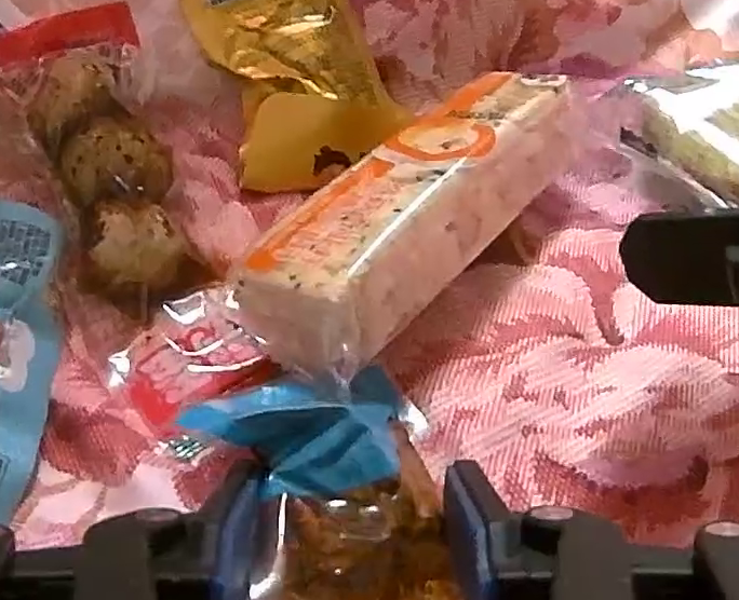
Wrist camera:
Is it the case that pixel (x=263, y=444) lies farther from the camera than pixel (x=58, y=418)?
No.
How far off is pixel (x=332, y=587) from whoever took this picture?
Approximately 13.8 cm.
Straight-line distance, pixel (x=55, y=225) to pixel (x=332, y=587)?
Approximately 12.6 cm.
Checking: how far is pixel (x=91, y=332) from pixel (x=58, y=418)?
Approximately 2.6 cm.
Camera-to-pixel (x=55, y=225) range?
Approximately 20.5 cm.
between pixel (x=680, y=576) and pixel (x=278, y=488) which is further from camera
Pixel (x=278, y=488).
